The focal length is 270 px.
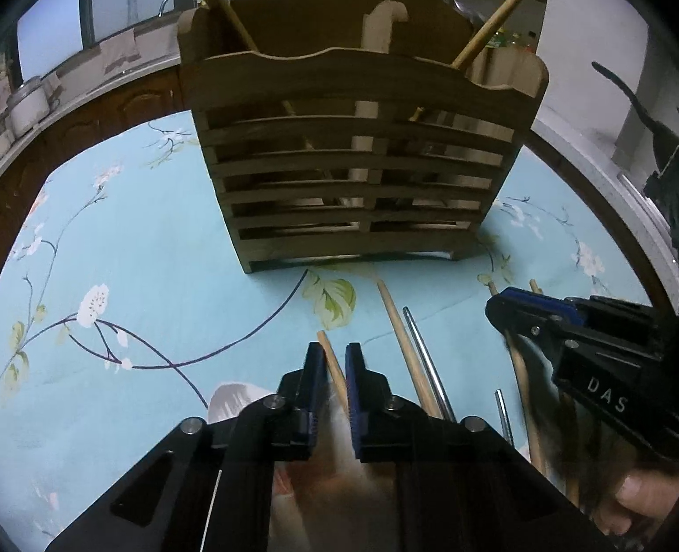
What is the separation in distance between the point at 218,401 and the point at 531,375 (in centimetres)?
17.2

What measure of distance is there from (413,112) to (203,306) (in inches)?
5.48

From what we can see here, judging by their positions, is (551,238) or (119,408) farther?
(551,238)

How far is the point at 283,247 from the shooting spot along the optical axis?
14.2 centimetres

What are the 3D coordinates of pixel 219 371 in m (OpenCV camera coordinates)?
(-0.058, 0.046, 0.117)

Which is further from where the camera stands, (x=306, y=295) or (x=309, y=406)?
(x=306, y=295)

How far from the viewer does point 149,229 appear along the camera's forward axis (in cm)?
16.7

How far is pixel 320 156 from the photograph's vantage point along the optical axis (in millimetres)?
102

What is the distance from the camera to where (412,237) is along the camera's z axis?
15.0cm

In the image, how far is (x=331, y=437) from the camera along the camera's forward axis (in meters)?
0.104

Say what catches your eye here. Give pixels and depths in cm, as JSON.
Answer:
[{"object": "wooden stick", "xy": [332, 357], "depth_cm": 12.7}, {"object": "floral tablecloth", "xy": [147, 258], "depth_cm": 15.2}]

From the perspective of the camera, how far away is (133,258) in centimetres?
15.1

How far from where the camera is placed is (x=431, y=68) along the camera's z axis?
0.235 feet

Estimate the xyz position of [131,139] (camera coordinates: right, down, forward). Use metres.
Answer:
(-0.289, -0.195, 0.262)

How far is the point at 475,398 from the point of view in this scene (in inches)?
4.62

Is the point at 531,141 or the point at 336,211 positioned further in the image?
the point at 531,141

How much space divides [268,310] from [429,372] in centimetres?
8.9

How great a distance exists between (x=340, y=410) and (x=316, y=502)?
1.81 inches
